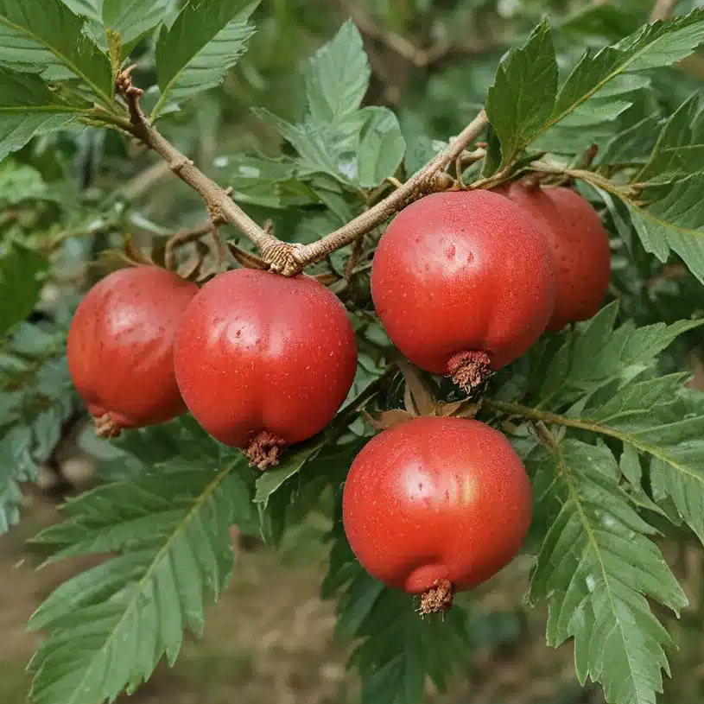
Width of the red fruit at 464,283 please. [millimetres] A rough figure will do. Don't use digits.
twenty-nine millimetres
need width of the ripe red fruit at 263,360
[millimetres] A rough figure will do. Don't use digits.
thirty millimetres
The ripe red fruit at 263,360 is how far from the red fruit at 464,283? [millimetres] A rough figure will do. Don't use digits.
thirty-four millimetres
